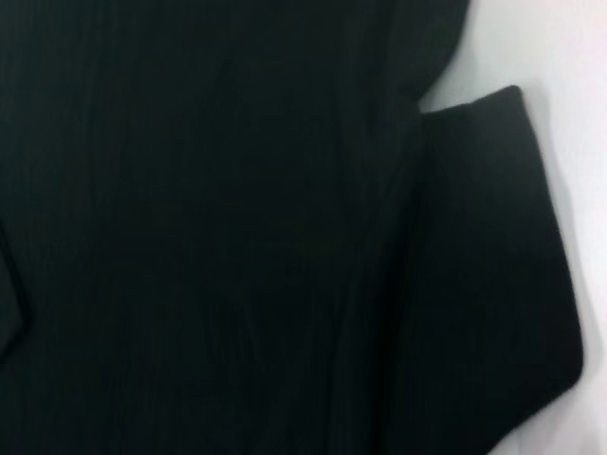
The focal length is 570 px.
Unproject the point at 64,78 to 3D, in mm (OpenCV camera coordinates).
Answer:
(-176, -109, 419)

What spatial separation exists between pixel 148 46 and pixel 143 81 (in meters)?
0.03

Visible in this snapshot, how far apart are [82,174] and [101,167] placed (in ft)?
0.06

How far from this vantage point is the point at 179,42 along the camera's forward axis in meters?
0.36

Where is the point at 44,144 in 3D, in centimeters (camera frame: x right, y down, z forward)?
(-18.9, -6.0, 41.3)

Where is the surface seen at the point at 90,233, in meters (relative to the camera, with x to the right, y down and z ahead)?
(-0.139, 0.003, 0.367)

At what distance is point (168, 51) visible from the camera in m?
0.37

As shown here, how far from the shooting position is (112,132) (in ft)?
1.24

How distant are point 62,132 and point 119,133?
0.06 meters

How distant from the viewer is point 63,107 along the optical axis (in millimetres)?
412

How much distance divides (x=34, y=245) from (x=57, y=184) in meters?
0.04

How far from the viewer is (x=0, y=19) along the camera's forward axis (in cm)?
48.7

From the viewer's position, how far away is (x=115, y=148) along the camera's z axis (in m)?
0.37

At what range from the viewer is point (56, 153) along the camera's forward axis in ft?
1.32

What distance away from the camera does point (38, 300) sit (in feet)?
1.24

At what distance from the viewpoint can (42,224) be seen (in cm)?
39.4

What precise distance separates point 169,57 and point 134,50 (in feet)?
0.12
